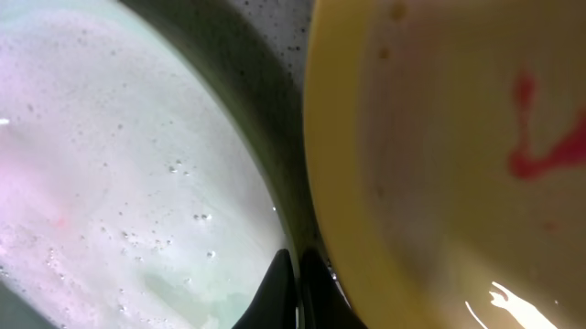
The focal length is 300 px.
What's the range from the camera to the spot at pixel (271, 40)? 0.083 meters.
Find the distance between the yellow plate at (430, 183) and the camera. 0.081 meters.
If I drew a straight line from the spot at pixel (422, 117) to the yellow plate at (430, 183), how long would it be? 0.018 meters.
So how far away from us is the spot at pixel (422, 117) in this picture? 0.076 meters.
